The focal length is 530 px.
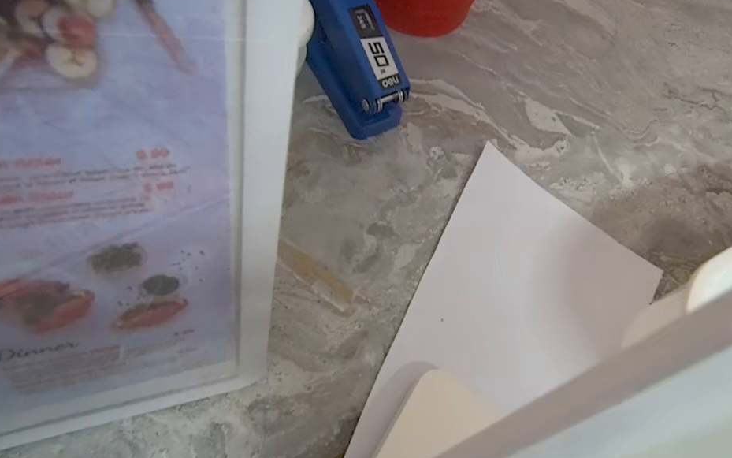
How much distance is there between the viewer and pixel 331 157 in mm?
280

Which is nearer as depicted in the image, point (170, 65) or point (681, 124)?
point (170, 65)

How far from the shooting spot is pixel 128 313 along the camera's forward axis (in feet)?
0.53

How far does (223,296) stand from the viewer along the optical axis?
170mm

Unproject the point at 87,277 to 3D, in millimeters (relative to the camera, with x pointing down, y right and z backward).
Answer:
(12, -67, -146)

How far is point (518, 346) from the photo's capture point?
27.0cm

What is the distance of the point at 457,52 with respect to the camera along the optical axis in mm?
329

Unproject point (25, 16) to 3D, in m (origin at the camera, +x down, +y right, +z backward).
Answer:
(-0.031, -0.051, -0.095)

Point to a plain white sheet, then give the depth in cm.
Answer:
[515, 280], 28.3 cm

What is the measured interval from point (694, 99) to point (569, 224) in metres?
0.18

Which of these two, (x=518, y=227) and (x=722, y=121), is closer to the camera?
(x=518, y=227)

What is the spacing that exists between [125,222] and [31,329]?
0.05 metres

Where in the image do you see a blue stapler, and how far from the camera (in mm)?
(360, 51), 261 mm

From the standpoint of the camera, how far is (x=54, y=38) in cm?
9.8

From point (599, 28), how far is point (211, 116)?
0.35m

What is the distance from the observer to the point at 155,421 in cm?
21.9

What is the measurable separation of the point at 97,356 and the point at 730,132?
43.8 cm

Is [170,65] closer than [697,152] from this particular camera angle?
Yes

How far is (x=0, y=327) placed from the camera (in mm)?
152
